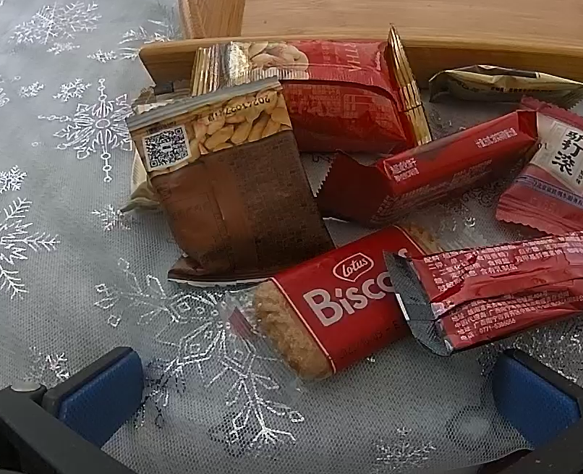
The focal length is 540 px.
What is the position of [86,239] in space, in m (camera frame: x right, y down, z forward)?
(-0.070, 0.001, 0.177)

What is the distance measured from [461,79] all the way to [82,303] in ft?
0.549

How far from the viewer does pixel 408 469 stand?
0.418ft

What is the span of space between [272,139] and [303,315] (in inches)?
2.37

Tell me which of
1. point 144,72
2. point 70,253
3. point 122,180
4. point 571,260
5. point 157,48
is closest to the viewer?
point 571,260

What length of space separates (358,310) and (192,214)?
2.31 inches

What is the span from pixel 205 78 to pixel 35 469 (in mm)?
166

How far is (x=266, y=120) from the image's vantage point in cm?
17.7

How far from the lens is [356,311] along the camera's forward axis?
149mm

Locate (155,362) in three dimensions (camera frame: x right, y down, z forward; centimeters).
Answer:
(-3.9, 3.6, 14.9)

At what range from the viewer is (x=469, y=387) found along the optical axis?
14.1 centimetres

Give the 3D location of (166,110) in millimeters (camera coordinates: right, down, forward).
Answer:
(-44, -43, 180)

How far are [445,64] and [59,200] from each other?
0.174 m

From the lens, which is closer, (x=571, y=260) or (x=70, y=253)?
(x=571, y=260)

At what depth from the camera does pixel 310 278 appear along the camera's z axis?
0.156 m

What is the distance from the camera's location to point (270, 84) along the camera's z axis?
184 millimetres

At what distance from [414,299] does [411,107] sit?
0.086 m

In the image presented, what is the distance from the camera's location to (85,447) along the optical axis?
0.245 feet

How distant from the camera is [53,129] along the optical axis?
21.9 cm

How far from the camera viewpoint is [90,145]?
210mm

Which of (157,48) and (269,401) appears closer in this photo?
(269,401)

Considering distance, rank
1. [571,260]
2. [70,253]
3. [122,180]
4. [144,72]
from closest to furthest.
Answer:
[571,260] < [70,253] < [122,180] < [144,72]
